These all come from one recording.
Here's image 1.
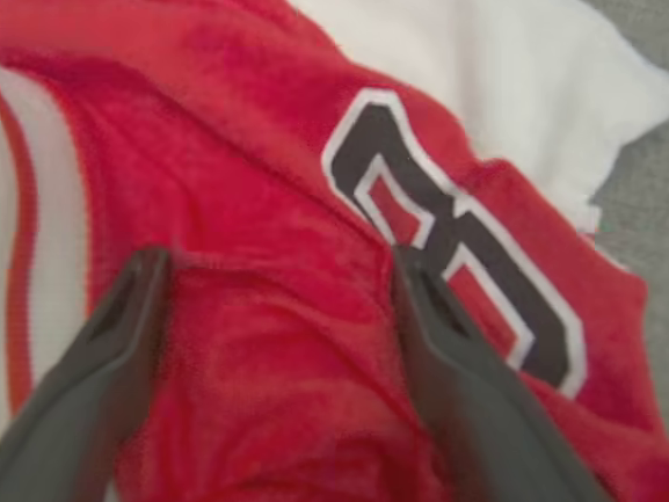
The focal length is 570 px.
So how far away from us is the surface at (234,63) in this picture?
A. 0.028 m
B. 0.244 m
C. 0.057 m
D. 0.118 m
D
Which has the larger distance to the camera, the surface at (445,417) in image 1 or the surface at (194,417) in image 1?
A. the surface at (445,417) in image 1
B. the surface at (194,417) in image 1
B
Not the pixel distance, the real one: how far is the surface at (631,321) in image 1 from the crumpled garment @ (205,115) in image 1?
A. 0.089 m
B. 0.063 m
A
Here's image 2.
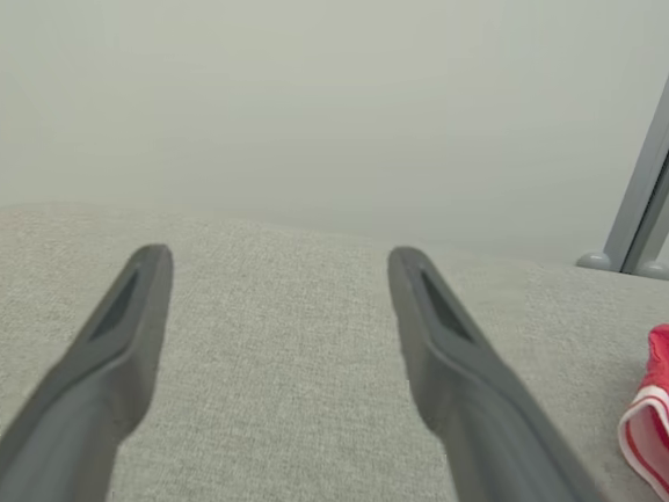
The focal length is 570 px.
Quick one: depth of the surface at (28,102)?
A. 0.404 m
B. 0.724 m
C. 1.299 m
B
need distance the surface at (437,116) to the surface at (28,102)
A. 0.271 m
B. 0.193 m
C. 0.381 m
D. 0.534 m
D
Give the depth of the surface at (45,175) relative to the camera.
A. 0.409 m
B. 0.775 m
B
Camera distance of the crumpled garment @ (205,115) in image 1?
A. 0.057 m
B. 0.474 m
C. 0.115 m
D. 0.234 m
C
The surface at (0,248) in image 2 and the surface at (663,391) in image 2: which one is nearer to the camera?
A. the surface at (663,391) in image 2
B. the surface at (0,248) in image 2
A
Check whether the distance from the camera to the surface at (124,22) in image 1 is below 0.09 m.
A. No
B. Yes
A
